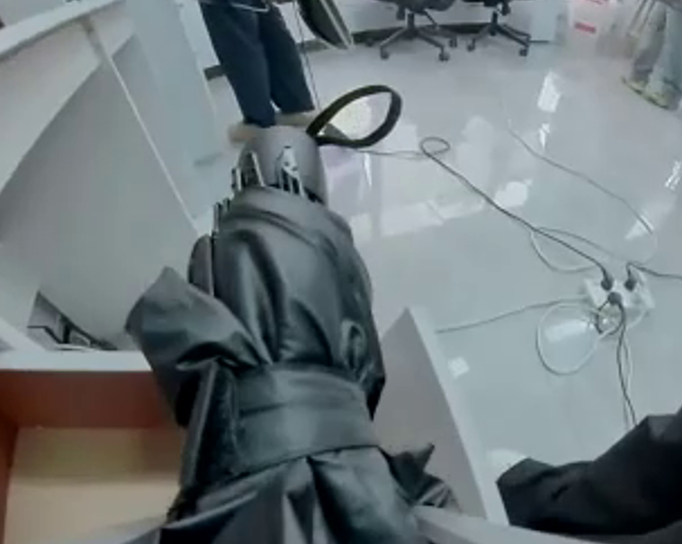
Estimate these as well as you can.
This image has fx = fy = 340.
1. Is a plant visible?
no
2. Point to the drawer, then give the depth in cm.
(73,482), 16.6 cm
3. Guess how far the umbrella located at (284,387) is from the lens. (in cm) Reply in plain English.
Depth: 8.5 cm.
